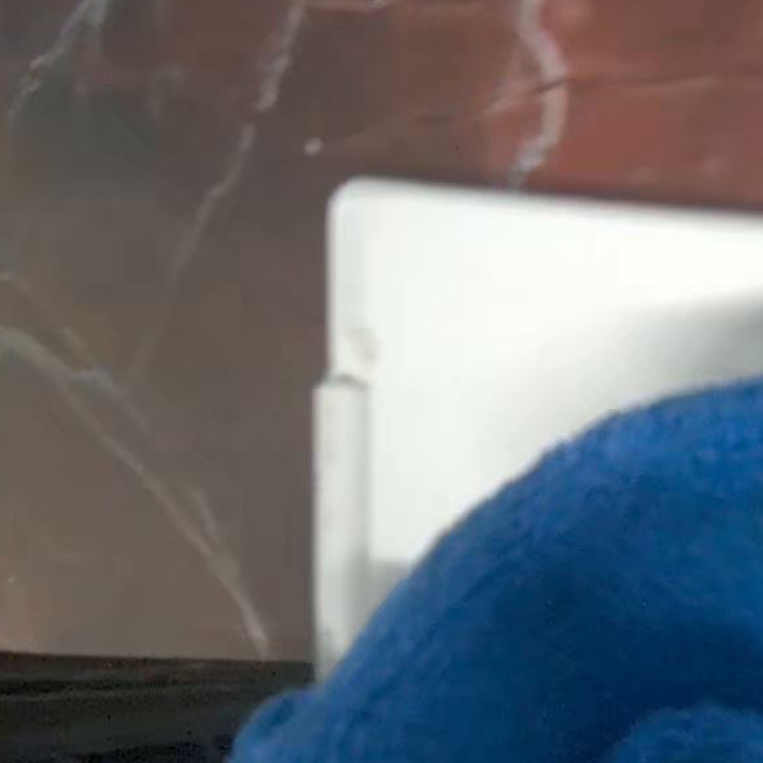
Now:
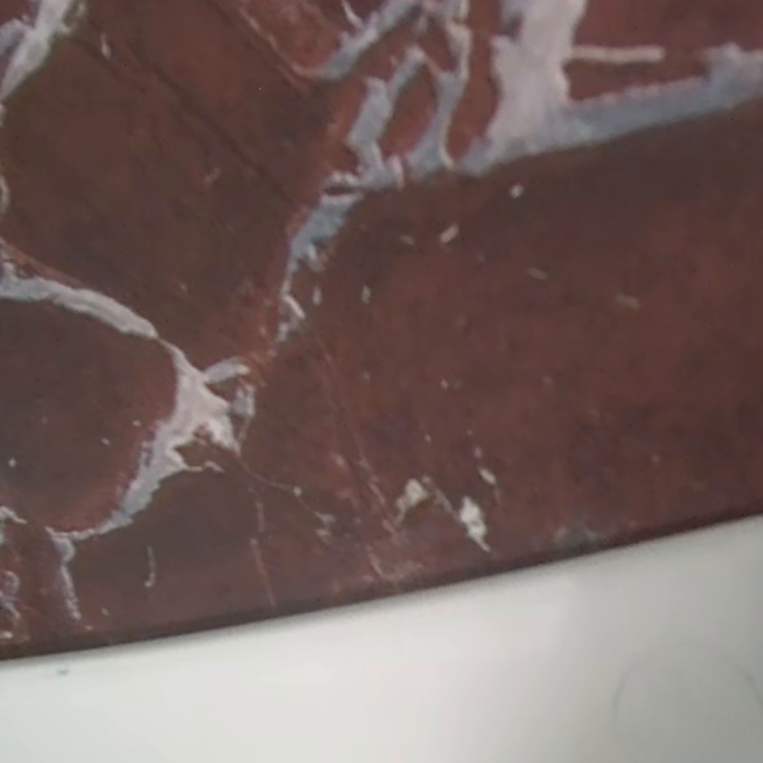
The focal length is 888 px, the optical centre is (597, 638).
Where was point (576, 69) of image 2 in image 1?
out of view
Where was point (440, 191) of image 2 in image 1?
out of view
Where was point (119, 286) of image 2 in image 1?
out of view
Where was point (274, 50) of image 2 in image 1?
out of view
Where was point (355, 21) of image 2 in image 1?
out of view
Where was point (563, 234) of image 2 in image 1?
out of view
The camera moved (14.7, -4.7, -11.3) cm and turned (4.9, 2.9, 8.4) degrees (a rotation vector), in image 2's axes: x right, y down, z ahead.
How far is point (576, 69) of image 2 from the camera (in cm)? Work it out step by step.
Match in image 1: out of view, so can't triangulate
Depth by eye ≈ 9.2 cm
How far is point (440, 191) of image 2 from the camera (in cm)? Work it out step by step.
Match in image 1: out of view, so can't triangulate
Depth by eye ≈ 10.3 cm
